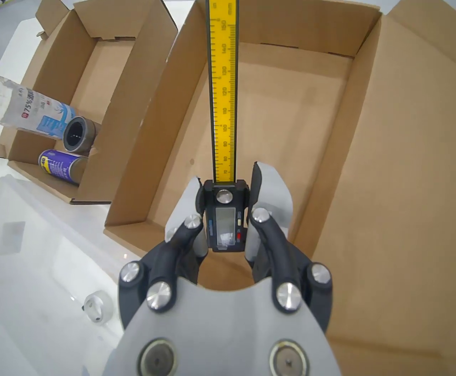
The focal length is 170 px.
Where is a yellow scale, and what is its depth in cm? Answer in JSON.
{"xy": [222, 12], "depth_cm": 7.9}
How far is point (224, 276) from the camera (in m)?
0.183
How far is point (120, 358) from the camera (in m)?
0.043
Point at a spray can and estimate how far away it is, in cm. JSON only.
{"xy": [67, 166], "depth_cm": 24.6}
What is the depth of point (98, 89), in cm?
31.2
